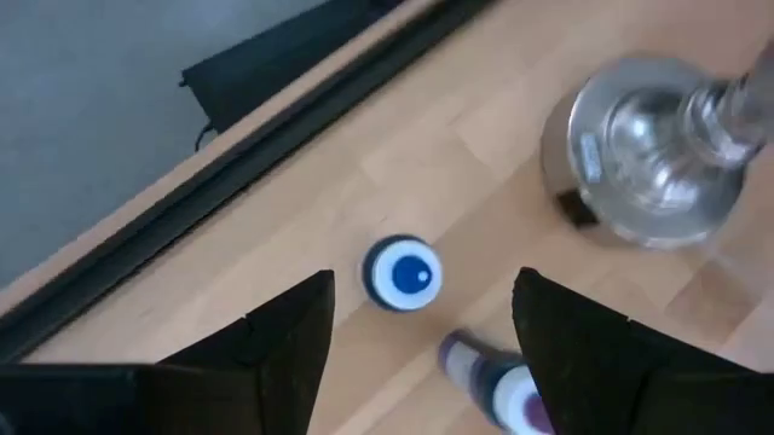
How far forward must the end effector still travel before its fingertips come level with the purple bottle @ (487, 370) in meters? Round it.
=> 0.05
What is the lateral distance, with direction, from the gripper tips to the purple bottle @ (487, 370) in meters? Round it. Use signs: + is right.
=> 0.03
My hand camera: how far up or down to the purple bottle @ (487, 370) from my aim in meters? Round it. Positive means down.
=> 0.07
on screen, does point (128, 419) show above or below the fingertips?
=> below
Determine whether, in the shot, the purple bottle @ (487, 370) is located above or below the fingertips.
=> below
